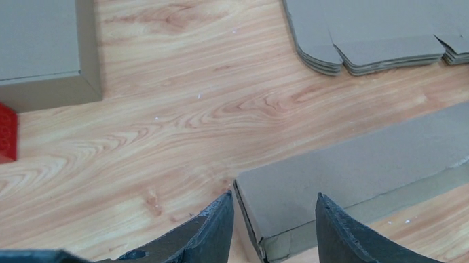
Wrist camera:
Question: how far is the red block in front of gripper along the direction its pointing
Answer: About 176 millimeters along the axis.

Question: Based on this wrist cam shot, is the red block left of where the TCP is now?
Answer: yes

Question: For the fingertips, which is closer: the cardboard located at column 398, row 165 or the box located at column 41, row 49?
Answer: closer: the cardboard

